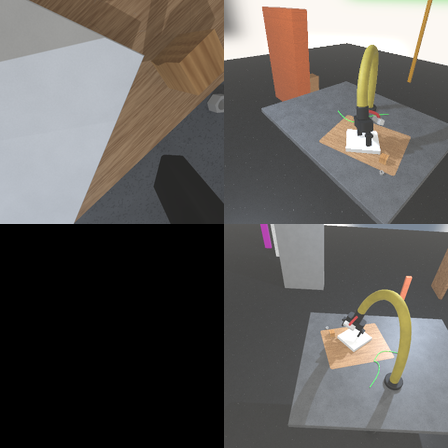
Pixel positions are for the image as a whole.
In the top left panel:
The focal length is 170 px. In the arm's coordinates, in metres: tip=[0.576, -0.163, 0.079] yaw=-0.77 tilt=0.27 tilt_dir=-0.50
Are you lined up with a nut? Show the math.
Nut: pixel (215, 101)
Going straight down, the gripper lands at: (58, 144)
Offset right in the picture ≈ 0.145 m
Offset up in the picture ≈ 0.025 m
Picture right, in the arm's axes = (cos(yaw), sin(yaw)) = (cos(-0.77), sin(-0.77)) = (0.718, -0.696)
Picture up, in the arm's axes = (-sin(yaw), cos(yaw)) = (0.696, 0.718)
Move = offset right × picture right + offset up × picture up = 0.145 × (0.718, -0.696) + 0.025 × (0.696, 0.718) = (0.122, -0.083) m
Target = tip + move = (0.576, -0.163) + (0.122, -0.083) = (0.698, -0.246) m
Distance to move = √(0.122² + (-0.083)²) = 0.148 m
Lined up (within 0.02 m)? 0.148 ≥ 0.02, so no
